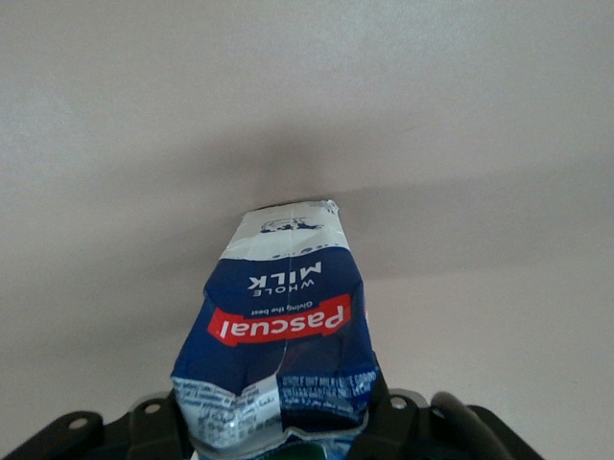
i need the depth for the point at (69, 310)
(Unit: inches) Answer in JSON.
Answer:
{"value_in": 13.6}
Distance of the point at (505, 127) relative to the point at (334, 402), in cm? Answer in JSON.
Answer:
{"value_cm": 24.9}
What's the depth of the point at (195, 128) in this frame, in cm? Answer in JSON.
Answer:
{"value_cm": 28.0}
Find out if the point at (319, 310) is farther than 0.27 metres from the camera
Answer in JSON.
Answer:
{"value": false}
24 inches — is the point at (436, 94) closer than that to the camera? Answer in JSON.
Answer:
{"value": true}
